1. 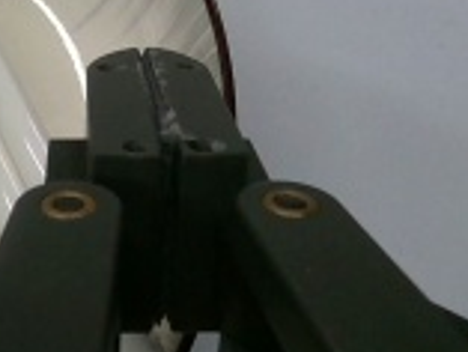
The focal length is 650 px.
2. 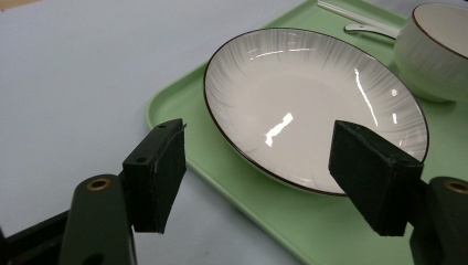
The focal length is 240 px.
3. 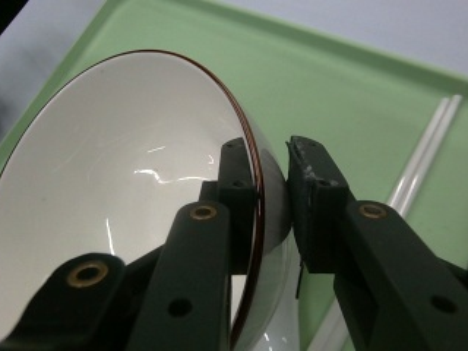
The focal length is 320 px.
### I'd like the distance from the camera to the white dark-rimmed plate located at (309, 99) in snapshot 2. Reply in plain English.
It's about 236 millimeters away.

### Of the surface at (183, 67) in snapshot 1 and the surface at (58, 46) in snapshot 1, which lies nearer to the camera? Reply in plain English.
I'd say the surface at (183, 67) in snapshot 1.

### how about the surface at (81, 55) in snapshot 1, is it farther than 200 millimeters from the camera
No.

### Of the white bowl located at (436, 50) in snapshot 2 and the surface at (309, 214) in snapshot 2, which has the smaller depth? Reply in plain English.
The surface at (309, 214) in snapshot 2 is in front.

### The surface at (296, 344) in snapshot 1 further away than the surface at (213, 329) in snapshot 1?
No.

